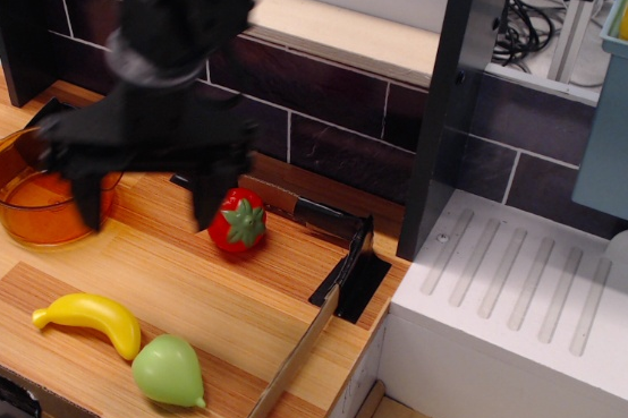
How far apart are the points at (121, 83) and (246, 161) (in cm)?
8.1
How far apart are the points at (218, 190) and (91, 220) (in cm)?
6.6
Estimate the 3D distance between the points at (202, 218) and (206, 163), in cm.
3.8
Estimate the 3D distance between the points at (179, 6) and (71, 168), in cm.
10.1
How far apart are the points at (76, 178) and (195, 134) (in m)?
0.06
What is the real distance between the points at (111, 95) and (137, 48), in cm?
5.9
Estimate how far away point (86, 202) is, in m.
0.34
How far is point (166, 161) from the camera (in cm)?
33.5
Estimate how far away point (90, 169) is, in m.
0.32
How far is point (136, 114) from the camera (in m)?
0.30
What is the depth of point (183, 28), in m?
0.27
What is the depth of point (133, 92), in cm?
28.7
